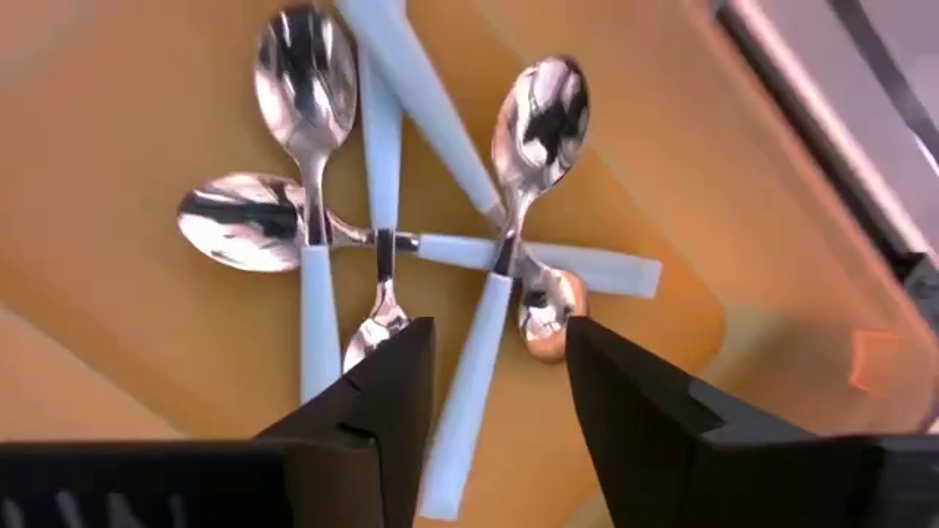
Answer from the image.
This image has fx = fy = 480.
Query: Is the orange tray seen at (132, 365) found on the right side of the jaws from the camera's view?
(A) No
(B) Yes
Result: A
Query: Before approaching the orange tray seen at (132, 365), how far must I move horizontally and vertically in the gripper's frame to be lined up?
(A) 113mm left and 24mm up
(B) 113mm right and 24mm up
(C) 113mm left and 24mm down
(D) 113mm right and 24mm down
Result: C
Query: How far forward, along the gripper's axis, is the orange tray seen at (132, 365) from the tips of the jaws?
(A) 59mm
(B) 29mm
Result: B
